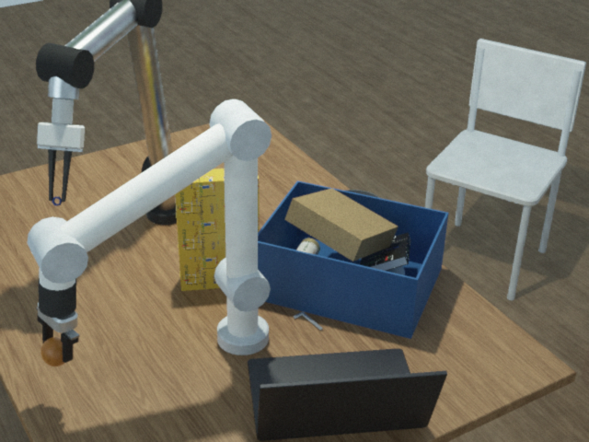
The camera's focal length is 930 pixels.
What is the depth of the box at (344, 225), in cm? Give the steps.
Actual size ≈ 24.0 cm
Endpoints: (297, 198), (383, 248)
Size in pixels = √((383 − 297)² + (248 − 198)²) = 99 px
Distance = focal length × actual size / size in pixels = 930 × 24.0 / 99 = 225.5 cm
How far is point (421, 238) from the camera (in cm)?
235.3
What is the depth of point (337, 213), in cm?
220.1
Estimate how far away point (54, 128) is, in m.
2.01
